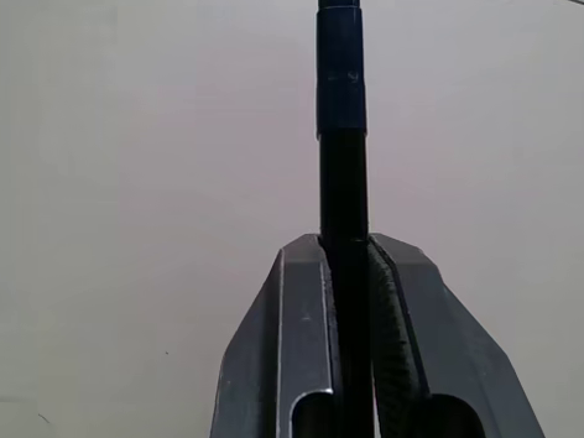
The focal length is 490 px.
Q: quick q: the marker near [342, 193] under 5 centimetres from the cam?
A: No
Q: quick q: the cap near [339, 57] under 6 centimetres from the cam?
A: No
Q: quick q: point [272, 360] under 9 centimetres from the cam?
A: Yes
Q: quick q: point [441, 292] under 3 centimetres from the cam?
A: No
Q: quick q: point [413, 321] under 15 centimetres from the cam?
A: Yes
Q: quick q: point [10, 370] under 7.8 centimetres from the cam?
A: No
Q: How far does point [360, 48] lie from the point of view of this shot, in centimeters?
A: The camera is separated from point [360, 48] by 9.5 centimetres.
